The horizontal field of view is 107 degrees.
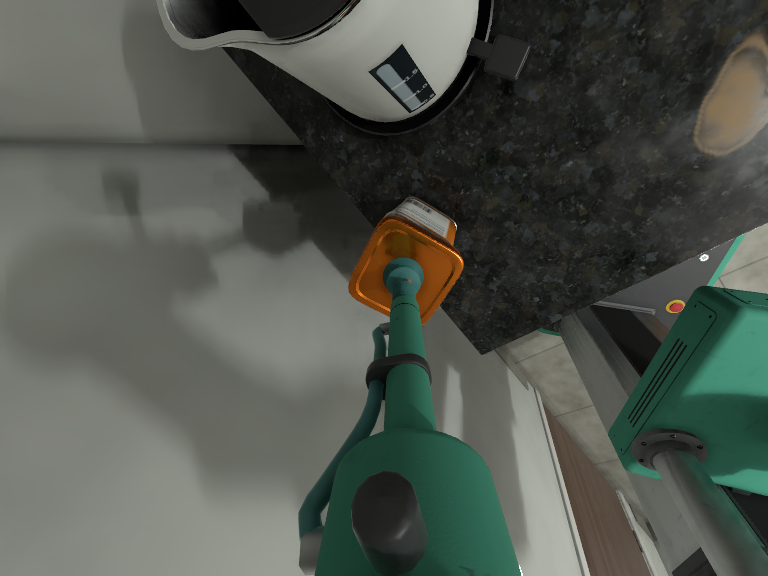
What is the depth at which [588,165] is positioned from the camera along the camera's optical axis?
0.946 feet

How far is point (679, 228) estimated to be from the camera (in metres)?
0.291

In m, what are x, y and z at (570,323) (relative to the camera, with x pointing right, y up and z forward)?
(0.606, -0.115, 0.930)

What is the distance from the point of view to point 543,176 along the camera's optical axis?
302 mm

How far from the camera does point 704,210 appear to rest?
0.279 meters

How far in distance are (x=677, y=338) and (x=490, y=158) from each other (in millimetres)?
391

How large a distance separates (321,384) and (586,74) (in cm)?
54.1

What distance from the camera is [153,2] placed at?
35.3 centimetres

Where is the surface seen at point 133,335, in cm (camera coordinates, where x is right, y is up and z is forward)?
(-30.9, -5.9, 35.3)

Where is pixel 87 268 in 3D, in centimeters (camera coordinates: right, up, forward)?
(-36.8, 2.4, 35.5)

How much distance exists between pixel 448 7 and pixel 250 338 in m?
0.463

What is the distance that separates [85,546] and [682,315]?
734 mm

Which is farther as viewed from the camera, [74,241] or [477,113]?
[74,241]

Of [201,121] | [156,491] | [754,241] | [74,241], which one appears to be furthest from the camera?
[754,241]

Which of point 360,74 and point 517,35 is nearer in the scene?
point 360,74

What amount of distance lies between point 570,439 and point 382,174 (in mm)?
1792

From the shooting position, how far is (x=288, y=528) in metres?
0.365

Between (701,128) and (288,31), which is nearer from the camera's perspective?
(288,31)

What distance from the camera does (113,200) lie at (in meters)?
0.422

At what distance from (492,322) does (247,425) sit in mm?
364

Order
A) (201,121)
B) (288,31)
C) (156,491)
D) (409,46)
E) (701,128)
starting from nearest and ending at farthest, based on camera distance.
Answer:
(288,31) < (409,46) < (701,128) < (156,491) < (201,121)

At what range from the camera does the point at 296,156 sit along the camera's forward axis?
922 mm

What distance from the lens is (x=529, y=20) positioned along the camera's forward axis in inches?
10.02
